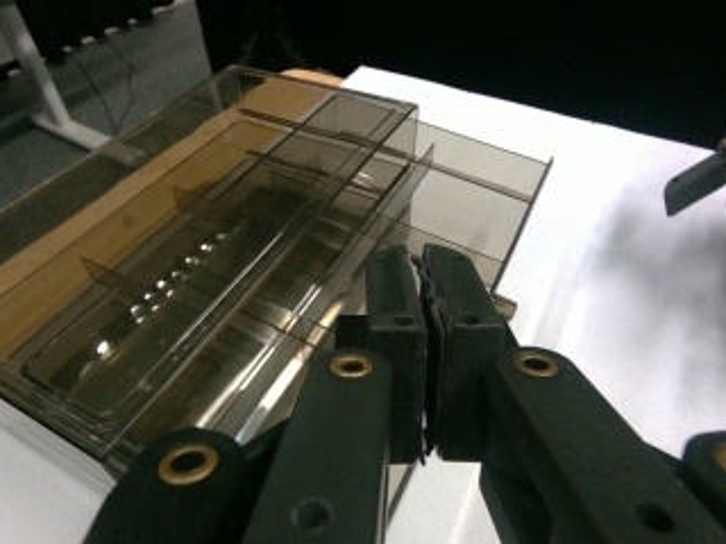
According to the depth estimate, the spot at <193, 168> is 12.7 in from the camera.
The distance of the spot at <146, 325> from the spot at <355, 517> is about 10.0 in.
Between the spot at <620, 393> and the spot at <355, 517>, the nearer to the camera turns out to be the spot at <355, 517>.
